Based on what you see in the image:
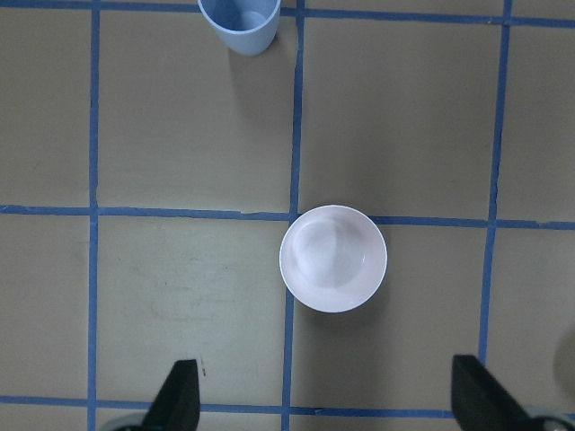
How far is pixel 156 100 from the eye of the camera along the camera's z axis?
49.0 centimetres

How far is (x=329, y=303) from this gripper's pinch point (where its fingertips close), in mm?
319

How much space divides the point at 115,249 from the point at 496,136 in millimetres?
473

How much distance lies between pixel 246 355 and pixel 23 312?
0.28 metres

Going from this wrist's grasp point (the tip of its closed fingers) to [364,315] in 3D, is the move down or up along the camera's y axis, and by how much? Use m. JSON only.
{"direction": "down", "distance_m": 0.062}

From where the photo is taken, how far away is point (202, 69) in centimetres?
48.8

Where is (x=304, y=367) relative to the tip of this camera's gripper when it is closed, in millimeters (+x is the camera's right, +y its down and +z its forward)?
(5, 127, 349)

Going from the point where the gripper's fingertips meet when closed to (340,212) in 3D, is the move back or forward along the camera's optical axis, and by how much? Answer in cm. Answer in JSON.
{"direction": "forward", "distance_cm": 31.1}

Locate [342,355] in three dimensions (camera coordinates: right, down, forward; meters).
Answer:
(0.065, 0.168, 0.508)

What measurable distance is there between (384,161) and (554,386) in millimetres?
350

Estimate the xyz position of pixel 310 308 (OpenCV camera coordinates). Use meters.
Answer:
(0.025, 0.111, 0.505)

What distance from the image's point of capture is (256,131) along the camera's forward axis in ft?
1.62

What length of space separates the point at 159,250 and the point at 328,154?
0.23 meters

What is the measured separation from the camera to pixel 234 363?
50.8 cm

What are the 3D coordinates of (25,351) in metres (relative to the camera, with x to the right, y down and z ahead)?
(-0.323, 0.164, 0.507)

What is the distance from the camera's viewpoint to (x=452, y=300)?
504 millimetres

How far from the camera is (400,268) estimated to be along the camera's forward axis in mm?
502

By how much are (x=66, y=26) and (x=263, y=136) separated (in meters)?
0.26

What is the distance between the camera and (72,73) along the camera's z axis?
487 mm

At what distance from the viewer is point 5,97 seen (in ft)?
1.60

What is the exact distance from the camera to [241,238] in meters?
0.50

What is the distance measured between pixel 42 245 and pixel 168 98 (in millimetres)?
232
